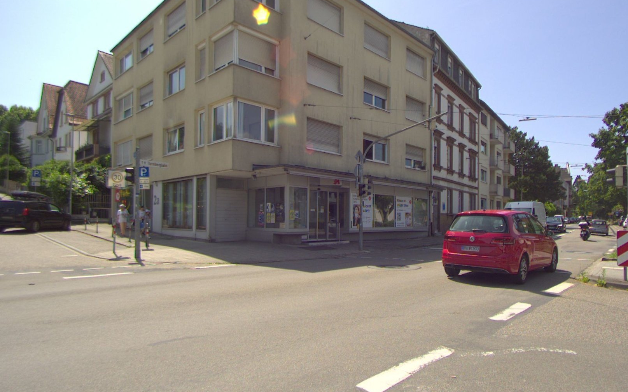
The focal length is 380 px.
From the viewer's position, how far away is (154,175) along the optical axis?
21397 millimetres

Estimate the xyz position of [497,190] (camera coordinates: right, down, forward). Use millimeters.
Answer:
(19514, -539, 40167)

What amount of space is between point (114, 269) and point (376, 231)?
14902mm

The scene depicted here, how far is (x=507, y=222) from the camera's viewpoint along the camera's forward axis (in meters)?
7.58

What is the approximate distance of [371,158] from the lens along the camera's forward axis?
2201cm

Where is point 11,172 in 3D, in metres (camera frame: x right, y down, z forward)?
(-37.47, -2.79, 49.01)

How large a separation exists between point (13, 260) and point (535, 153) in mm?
61284

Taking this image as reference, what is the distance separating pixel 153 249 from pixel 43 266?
13.8 feet

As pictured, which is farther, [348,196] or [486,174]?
[486,174]

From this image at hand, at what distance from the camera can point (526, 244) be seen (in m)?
8.37

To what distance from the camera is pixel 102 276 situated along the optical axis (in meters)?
8.55

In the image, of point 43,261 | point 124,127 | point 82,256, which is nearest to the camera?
point 43,261

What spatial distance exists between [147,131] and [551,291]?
21.7m

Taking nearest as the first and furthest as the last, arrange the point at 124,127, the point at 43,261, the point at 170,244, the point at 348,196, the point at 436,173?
the point at 43,261
the point at 170,244
the point at 348,196
the point at 124,127
the point at 436,173

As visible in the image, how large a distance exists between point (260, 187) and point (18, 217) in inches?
468

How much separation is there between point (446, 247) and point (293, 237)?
10133 millimetres

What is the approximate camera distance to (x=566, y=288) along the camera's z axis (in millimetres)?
7188

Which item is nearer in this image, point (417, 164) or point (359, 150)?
point (359, 150)

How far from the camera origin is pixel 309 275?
344 inches

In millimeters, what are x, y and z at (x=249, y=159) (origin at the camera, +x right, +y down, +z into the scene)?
(-2761, -1514, 16563)

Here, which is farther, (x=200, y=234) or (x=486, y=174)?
(x=486, y=174)

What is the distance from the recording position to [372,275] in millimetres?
8699

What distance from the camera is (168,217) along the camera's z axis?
21.0 metres
